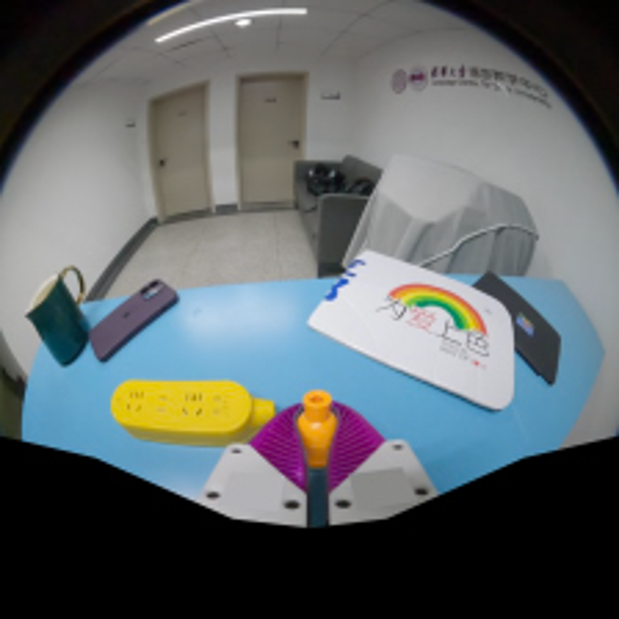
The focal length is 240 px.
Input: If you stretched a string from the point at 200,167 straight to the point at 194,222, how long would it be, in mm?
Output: Approximately 843 millimetres.
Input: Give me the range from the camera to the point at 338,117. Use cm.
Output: It's roughly 250.8 centimetres from the lens.
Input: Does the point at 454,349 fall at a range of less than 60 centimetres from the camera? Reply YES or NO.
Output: YES.
